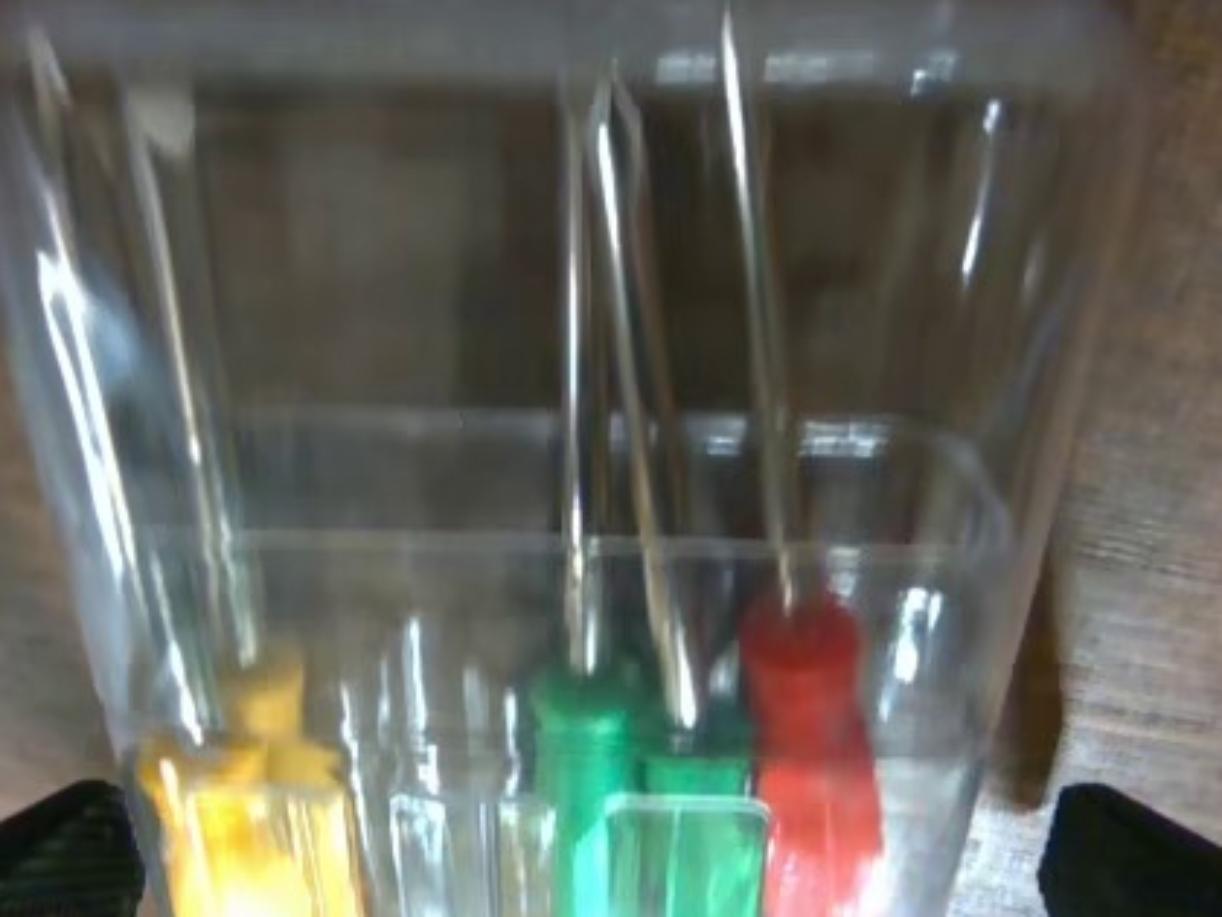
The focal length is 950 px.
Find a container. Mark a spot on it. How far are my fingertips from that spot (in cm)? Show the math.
Where the fingertips would meet: at (583, 832), depth ≈ 9.5 cm
Container: at (344, 91), depth ≈ 7.4 cm
Ahead = object depth − fingertip depth = 7.4 − 9.5 = -2.1 cm
Right of the fingertips ≈ -1.9 cm
Down from the fingertips ≈ -6.6 cm
Total distance = √(ahead² + right² + down²) = √((-2.1)² + (-1.9)² + (-6.6)²) = 7.2 cm
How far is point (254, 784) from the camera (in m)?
0.086
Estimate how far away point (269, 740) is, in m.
0.087
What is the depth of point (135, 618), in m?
0.090
